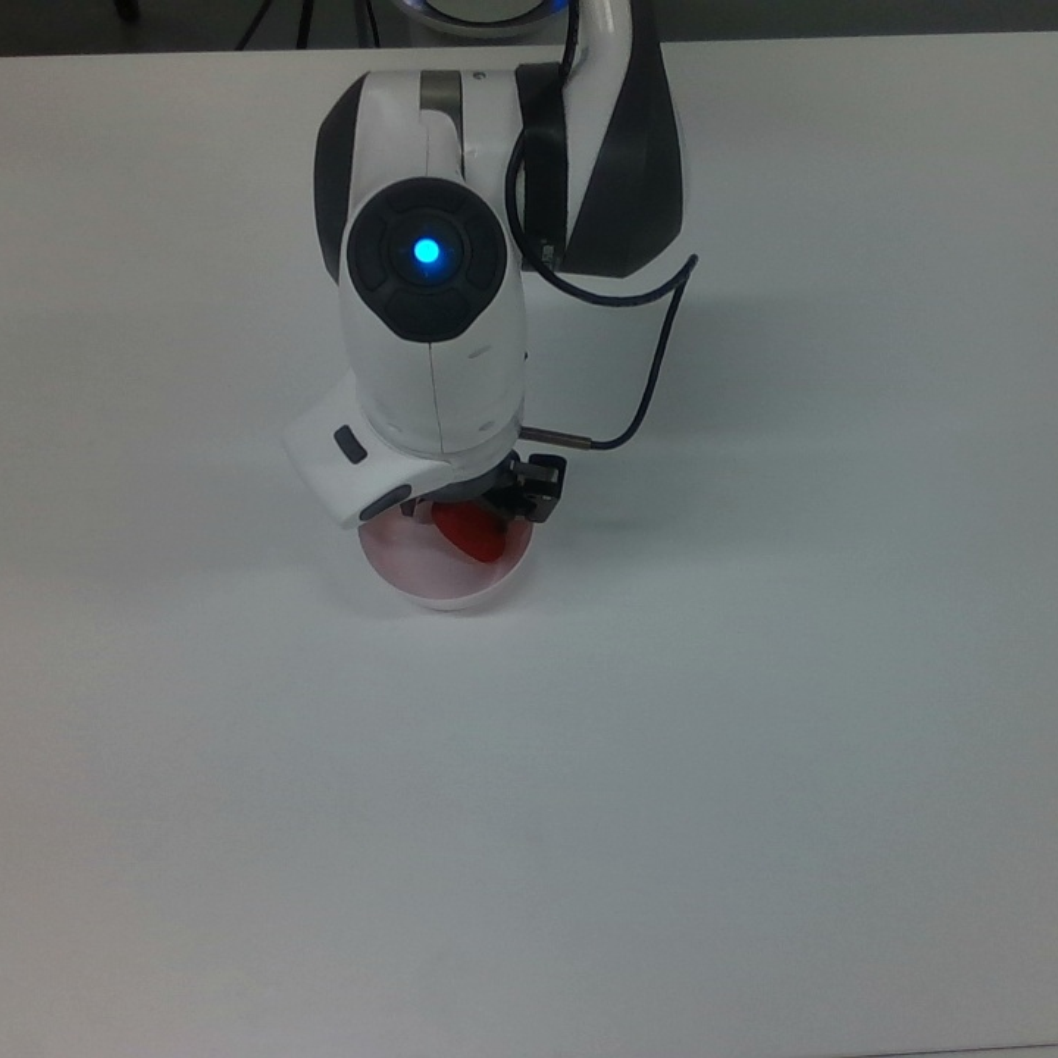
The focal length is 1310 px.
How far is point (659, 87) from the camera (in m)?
0.629
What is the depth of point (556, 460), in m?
0.803
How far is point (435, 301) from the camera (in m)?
0.556
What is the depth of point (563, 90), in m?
0.623
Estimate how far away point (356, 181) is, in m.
0.601
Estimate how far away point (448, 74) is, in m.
0.632
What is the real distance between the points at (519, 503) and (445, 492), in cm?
10.5
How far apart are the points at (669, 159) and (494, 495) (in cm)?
27.5
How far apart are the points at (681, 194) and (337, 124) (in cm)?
16.8
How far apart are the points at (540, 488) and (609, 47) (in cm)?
27.2
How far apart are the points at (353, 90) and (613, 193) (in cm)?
13.5
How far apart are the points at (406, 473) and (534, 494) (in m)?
0.145
